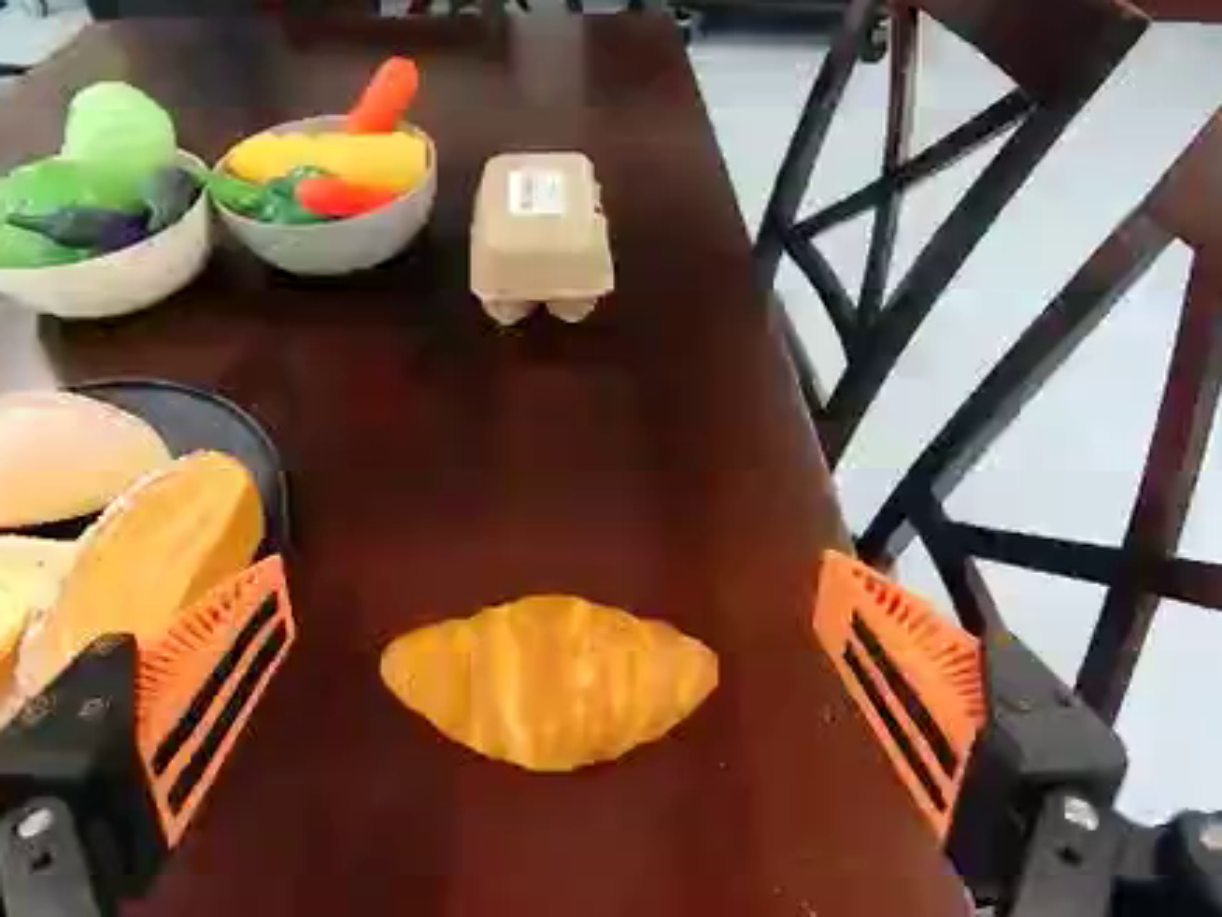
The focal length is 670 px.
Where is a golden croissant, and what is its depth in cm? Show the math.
Position in the image: (542, 682)
Edge pixels: (385, 682), (716, 682)
Span in the image = 716 − 385 = 331 px
Real span ≈ 14.2 cm
Distance = focal length × real span ÷ span in the image = 670 × 14.2 ÷ 331 = 28.7 cm
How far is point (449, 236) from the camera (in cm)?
55.8
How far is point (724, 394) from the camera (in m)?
0.435
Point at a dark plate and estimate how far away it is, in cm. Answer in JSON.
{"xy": [194, 422], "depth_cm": 40.8}
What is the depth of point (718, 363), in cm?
45.5
